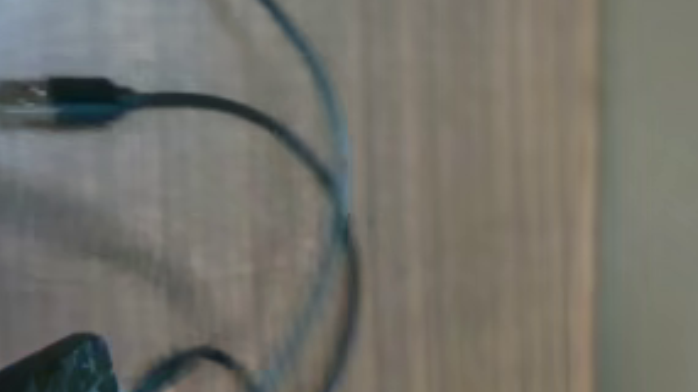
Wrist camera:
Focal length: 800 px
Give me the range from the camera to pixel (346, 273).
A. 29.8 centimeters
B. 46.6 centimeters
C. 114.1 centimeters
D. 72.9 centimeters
A.
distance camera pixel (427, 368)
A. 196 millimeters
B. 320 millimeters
B.
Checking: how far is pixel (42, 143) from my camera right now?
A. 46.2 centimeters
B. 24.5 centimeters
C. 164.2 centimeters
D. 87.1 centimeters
B.
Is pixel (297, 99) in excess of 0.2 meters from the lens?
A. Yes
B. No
A.
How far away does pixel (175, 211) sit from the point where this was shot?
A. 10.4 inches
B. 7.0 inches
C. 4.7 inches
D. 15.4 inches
A.
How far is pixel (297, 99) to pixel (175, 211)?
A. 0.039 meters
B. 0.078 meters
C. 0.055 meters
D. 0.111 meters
C.
